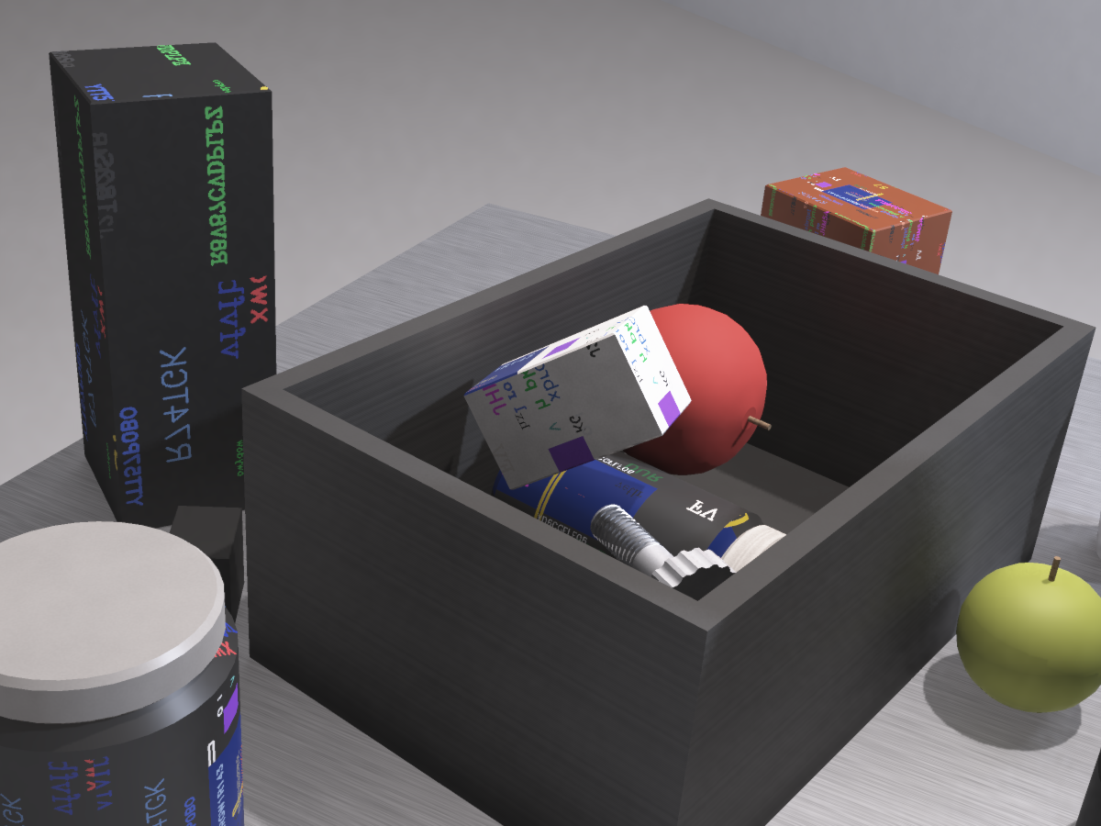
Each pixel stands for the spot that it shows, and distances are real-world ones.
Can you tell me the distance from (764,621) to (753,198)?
286.3 centimetres

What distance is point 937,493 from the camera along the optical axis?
1.755ft

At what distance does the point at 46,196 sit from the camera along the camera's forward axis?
2928 mm

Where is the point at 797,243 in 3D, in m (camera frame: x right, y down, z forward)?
(0.118, -0.080, 0.695)

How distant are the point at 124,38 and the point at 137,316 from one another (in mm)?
3665

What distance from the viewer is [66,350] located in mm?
2354

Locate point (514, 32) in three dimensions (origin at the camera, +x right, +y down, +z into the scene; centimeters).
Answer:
(-10.8, -113.4, 435.8)

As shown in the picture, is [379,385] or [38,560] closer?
[38,560]

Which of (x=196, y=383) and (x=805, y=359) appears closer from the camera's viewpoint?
(x=196, y=383)

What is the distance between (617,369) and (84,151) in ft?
0.747

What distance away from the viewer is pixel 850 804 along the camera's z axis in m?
0.530

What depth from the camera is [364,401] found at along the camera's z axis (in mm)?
560

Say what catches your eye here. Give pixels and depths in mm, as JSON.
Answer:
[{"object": "box", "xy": [166, 266], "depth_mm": 596}]

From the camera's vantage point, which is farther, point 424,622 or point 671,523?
point 671,523

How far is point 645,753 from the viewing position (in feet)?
1.471

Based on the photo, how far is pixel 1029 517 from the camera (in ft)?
2.142

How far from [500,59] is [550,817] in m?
3.772

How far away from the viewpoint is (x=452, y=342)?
23.26 inches
